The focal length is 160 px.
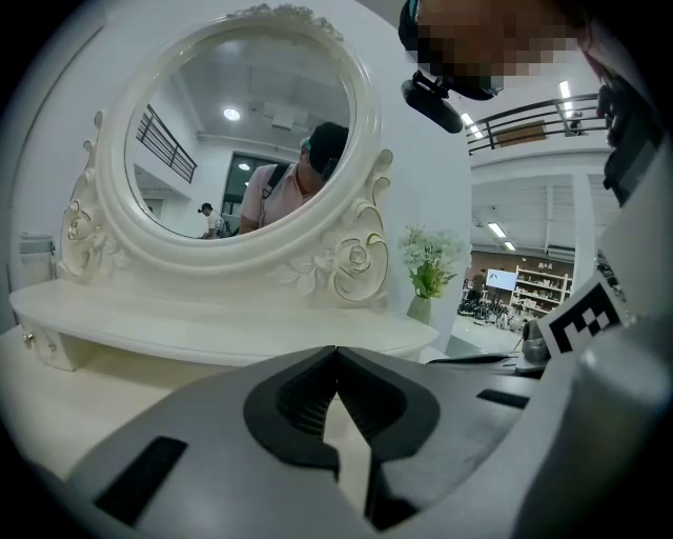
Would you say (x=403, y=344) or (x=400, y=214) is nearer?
(x=403, y=344)

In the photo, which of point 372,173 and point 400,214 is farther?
point 400,214

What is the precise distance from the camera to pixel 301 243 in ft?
0.760

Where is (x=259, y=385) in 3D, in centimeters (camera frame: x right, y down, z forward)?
(-3.2, 4.9, 5.4)

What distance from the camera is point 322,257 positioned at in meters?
0.260

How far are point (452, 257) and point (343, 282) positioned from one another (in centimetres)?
19.4

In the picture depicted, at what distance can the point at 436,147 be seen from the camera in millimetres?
396

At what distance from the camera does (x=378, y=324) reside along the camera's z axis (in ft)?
0.783

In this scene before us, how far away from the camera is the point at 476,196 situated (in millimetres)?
2313

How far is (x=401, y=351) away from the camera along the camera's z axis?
16.9 cm

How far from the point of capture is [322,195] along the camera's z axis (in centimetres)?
22.9

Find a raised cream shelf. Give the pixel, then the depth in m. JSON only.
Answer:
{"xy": [209, 322], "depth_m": 0.160}

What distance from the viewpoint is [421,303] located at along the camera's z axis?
1.044ft

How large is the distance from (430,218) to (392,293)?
24.7 cm

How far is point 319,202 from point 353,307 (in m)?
0.198

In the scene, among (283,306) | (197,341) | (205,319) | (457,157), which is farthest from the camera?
(457,157)

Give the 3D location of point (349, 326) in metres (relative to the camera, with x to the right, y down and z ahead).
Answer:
(0.021, 0.084, 0.221)

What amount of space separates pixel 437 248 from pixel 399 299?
0.541 feet
